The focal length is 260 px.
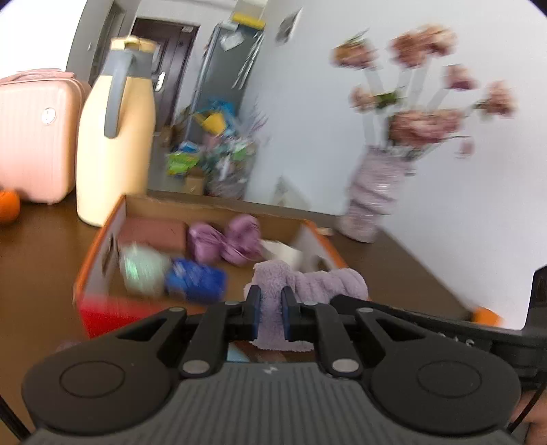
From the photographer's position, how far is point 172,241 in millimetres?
356

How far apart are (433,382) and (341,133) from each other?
1.206 meters

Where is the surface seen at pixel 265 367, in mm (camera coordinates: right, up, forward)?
(-2, -37, 61)

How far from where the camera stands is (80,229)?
0.343 m

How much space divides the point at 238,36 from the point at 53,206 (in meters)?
2.846

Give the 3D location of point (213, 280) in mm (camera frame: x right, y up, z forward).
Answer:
(-76, -66, 321)

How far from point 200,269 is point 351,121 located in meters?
1.009

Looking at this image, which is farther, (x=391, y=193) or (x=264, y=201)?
(x=264, y=201)

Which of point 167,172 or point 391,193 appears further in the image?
point 167,172

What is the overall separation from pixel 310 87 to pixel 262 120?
718 mm

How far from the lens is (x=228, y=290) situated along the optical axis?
346 mm

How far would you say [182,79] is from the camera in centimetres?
363.4

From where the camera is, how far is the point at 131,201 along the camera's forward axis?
35.9 centimetres

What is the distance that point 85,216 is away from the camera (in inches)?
14.04

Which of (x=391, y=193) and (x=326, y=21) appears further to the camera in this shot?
(x=326, y=21)

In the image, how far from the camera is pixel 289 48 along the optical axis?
1.674 meters

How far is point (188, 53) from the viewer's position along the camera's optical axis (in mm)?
3420
